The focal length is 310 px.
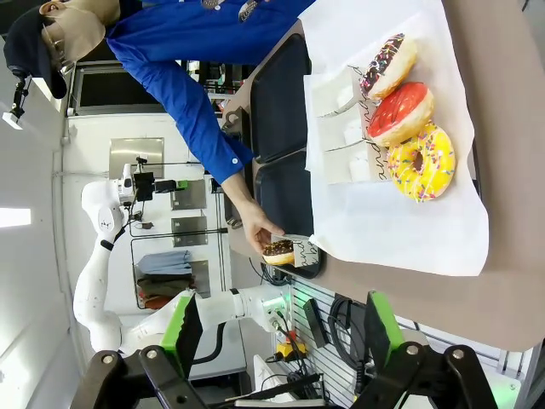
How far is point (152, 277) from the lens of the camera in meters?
3.052

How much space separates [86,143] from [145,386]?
356.1 cm

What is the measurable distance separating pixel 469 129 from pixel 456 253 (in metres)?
0.130

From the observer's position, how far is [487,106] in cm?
25.0

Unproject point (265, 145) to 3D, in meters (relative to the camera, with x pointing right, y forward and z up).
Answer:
(-0.007, 0.768, 0.173)

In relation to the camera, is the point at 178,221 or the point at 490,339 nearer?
the point at 490,339

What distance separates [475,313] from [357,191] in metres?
0.240

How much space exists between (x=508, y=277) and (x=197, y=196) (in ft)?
10.348

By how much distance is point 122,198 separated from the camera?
2.714 feet

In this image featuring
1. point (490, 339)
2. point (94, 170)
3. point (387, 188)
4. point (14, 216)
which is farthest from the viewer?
point (94, 170)

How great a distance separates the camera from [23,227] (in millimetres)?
2070

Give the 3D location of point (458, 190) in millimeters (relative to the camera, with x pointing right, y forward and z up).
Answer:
(197, 280, 24)

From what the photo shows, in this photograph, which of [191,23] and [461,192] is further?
[191,23]

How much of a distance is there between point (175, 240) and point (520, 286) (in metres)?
3.171

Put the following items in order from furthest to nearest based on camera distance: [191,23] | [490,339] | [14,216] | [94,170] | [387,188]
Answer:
[94,170], [14,216], [191,23], [387,188], [490,339]

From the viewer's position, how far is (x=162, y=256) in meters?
3.094

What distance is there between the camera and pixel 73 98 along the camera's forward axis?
301.4cm

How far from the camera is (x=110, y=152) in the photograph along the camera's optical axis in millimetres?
3031

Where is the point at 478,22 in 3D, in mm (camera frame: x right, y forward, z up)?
(228, 233, 207)

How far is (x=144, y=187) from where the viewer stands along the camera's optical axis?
2.776 ft

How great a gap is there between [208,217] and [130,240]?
87.0cm

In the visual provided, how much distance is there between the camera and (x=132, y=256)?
10.010 feet
